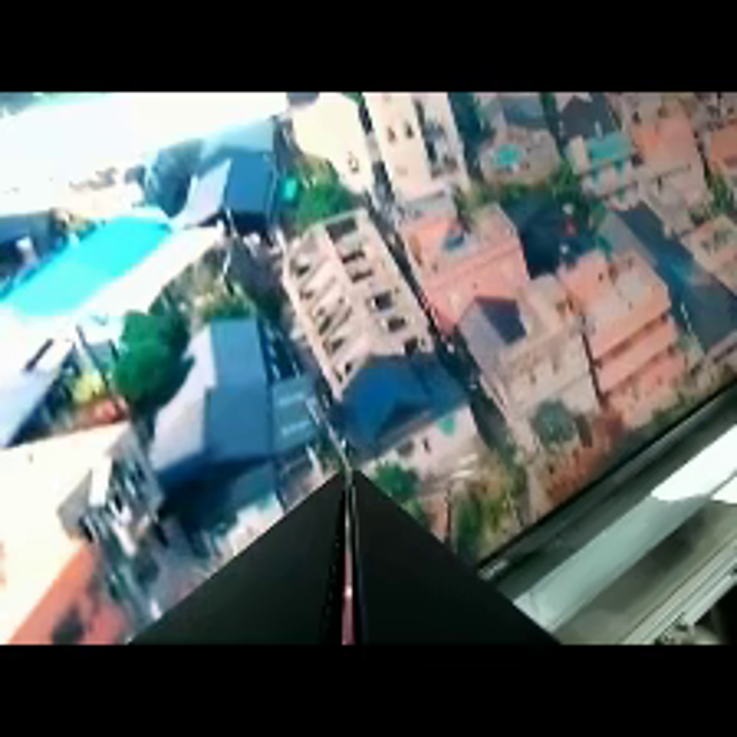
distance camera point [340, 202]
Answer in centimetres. 47.5 cm
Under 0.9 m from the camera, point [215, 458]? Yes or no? yes
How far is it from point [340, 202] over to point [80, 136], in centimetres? 15.3 cm
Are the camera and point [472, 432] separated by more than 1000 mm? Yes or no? no
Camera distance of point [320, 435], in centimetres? 47.7 cm
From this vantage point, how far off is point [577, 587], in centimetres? 60.4 cm
